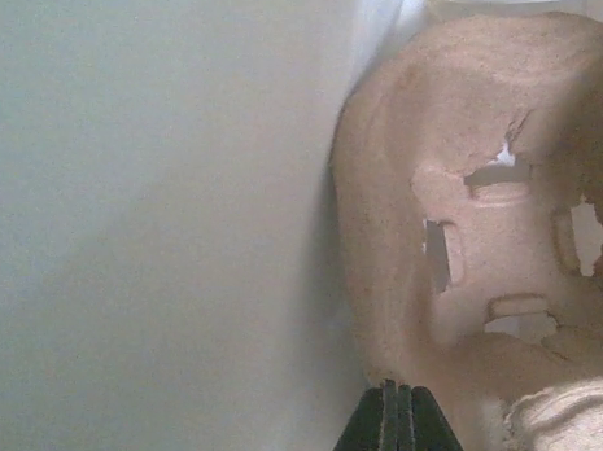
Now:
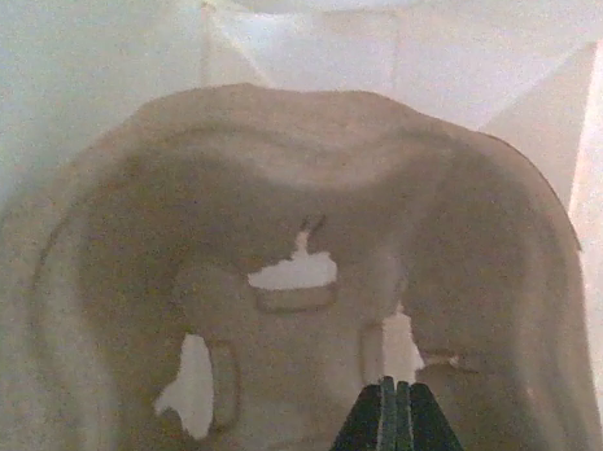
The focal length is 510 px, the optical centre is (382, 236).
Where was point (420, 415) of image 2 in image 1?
on the gripper
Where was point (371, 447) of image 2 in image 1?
on the gripper
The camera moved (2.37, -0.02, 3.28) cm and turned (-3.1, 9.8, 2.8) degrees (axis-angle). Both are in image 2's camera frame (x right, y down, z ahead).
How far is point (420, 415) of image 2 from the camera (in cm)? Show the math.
Match in image 1: it moves with the camera, so can't triangulate
Estimated depth ~ 7.9 cm
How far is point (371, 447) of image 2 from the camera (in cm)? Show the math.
Match in image 1: it moves with the camera, so can't triangulate
Estimated depth ~ 7.1 cm
